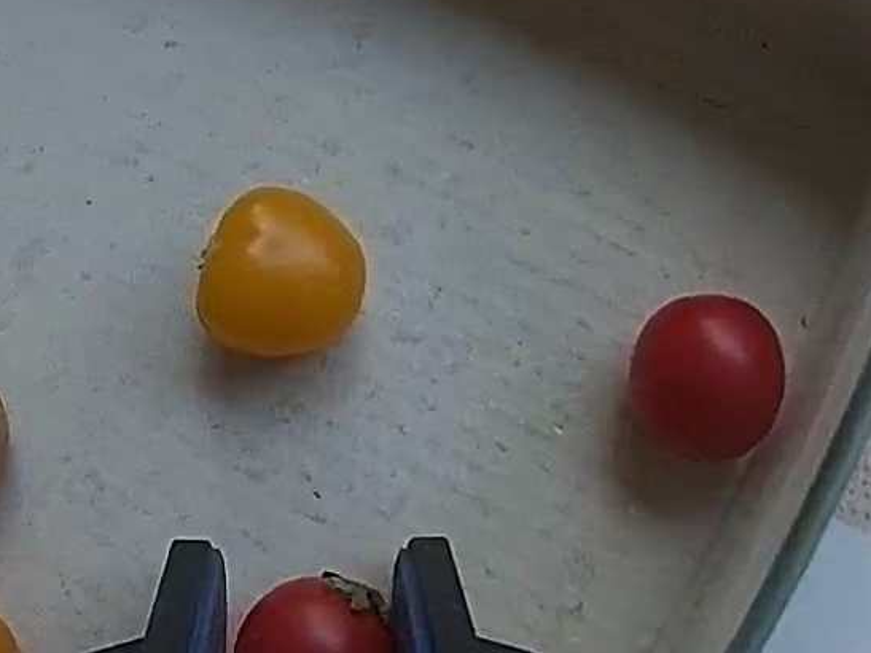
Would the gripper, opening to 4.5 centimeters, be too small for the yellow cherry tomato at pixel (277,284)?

No

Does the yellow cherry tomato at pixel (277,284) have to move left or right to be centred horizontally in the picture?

right

